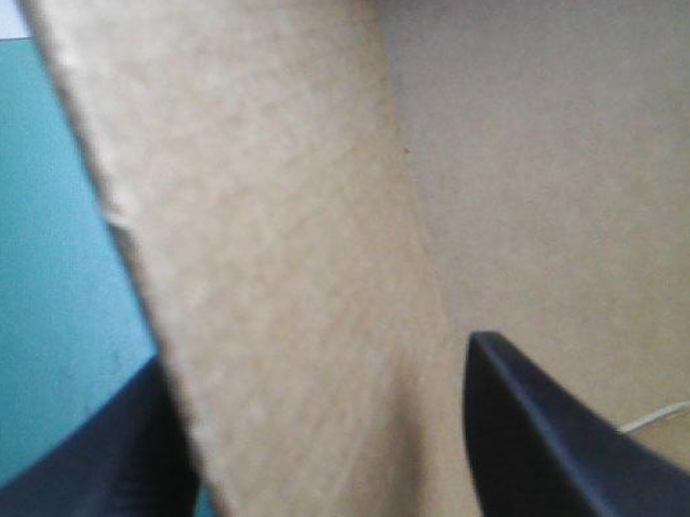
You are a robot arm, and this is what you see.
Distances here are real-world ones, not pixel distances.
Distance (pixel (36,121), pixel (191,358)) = 40.0 centimeters
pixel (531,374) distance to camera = 10.1 centimeters
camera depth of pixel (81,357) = 34.5 centimeters
